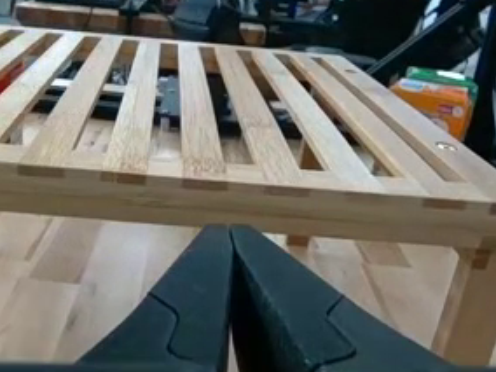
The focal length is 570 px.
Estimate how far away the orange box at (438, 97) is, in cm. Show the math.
Actual size ≈ 8.8 cm
Edges: (412, 79), (469, 119)
Apparent size = √((469 - 412)² + (119 - 79)²) = 70 px
Depth = focal length · actual size / apparent size = 570 · 8.8 / 70 = 71.7 cm
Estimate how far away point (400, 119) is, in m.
0.27
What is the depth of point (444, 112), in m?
0.67
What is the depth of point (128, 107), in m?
0.25
